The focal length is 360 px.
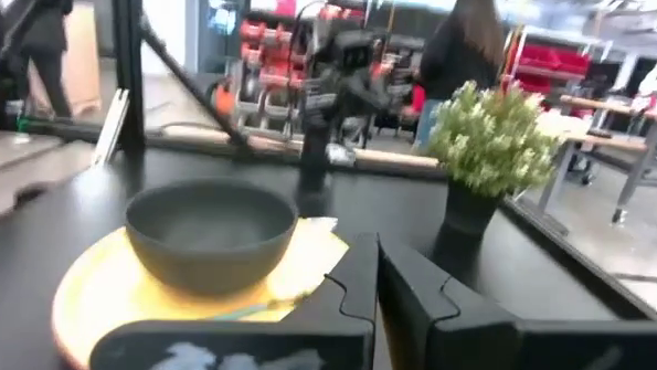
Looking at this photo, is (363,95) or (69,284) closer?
(69,284)

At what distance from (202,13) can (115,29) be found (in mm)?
3992

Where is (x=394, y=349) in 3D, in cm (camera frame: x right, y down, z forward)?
(1.5, 3.8, 8.1)

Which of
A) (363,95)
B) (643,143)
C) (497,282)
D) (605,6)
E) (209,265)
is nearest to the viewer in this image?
(209,265)

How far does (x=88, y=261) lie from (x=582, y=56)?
436.7 cm

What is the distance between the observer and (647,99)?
2518mm

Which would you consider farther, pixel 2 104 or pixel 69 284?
pixel 2 104

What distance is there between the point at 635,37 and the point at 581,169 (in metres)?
1.480

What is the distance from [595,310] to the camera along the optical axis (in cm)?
39.3

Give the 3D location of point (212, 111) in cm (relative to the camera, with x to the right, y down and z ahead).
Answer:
(-22.1, -14.2, 69.2)

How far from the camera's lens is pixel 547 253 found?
0.505 m

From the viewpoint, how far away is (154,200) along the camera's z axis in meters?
0.343

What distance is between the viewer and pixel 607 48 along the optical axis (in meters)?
3.736

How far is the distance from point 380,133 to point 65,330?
11.274 ft

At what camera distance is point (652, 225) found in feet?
9.785

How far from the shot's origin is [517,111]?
0.456 meters

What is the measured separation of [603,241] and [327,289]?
3280 mm

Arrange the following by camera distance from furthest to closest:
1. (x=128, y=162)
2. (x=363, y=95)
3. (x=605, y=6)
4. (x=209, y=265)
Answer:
(x=605, y=6) > (x=128, y=162) > (x=363, y=95) > (x=209, y=265)

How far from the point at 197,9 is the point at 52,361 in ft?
14.953

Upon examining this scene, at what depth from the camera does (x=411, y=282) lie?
7.1 cm

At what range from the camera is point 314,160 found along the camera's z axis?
72.9 centimetres

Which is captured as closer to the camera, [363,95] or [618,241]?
[363,95]

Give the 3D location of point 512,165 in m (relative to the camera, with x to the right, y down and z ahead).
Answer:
(0.232, -0.025, 0.442)
